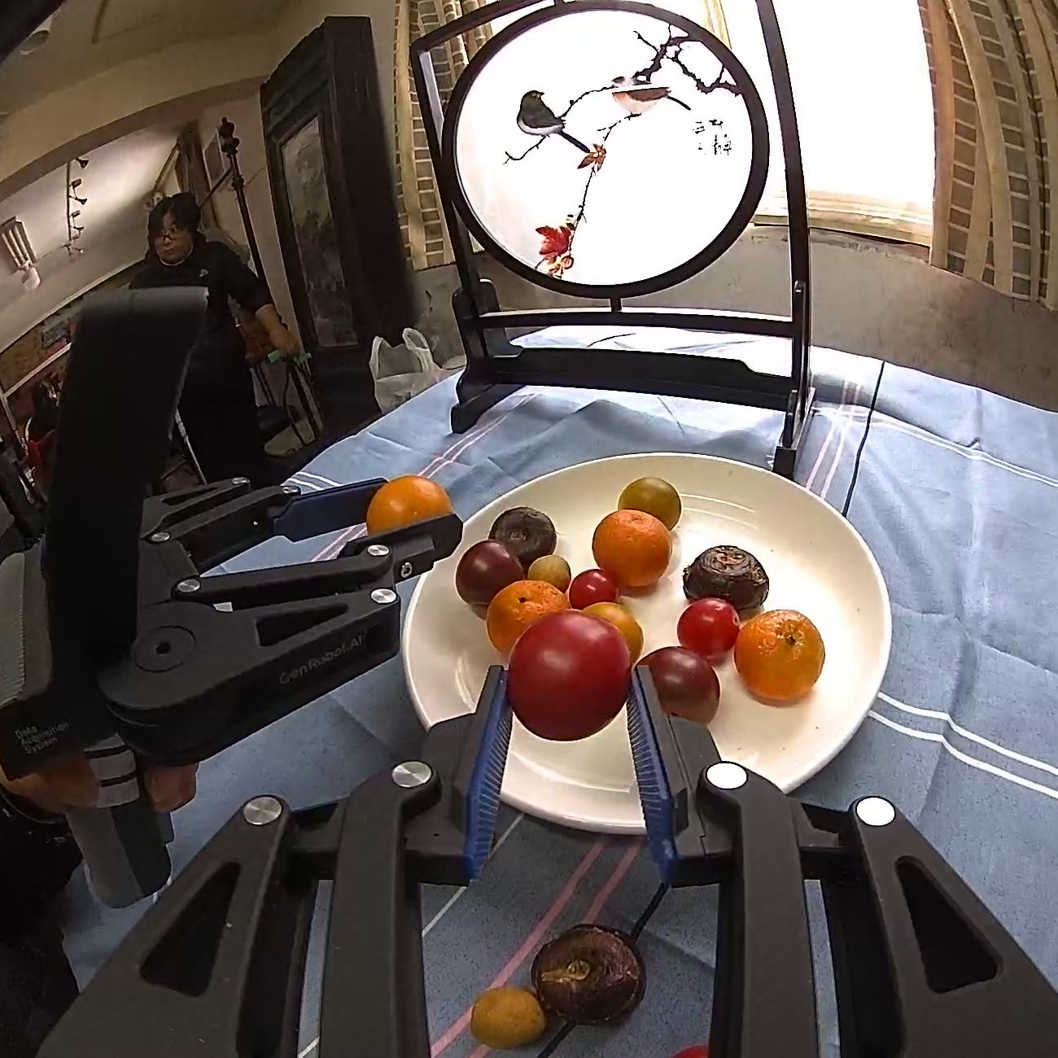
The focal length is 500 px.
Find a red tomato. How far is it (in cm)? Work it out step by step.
Pixel: (569, 677)
Edges: (558, 740), (580, 611)
Span in pixels = sqrt((580 - 558)^2 + (740 - 611)^2) = 131 px
True span ≈ 3.1 cm
Distance = focal length * true span / span in pixels = 500 * 3.1 / 131 = 11.8 cm
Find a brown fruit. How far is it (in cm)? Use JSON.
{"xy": [589, 974], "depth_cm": 12.8}
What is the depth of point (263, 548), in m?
0.383
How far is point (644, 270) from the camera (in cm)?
38.2
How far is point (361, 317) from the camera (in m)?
1.402
